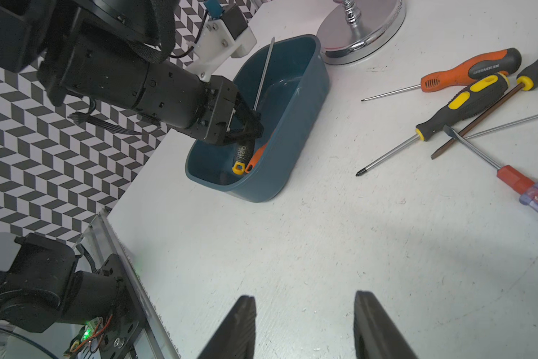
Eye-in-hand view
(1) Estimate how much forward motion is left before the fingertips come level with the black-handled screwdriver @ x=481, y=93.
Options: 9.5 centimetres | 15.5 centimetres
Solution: 15.5 centimetres
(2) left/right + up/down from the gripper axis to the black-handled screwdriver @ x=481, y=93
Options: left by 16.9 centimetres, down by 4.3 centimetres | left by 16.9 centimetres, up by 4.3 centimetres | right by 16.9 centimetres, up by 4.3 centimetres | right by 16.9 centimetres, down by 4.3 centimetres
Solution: right by 16.9 centimetres, up by 4.3 centimetres
